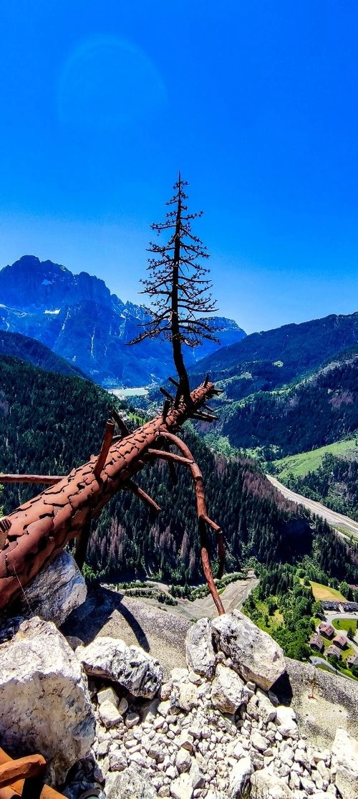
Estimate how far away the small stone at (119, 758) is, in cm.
482.4
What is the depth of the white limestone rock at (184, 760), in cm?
500.4
